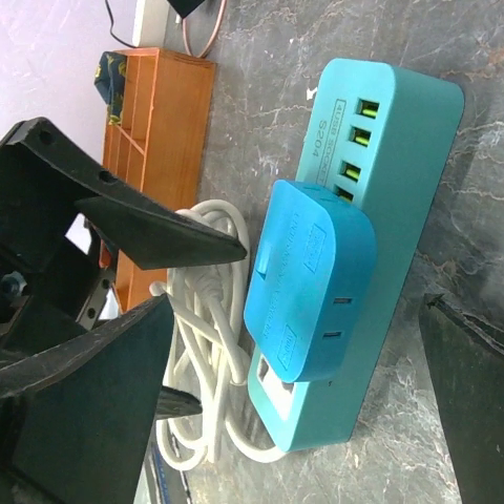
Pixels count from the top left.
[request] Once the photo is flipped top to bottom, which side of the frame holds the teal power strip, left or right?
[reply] right
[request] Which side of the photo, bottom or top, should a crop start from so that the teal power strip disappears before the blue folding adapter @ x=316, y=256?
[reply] top
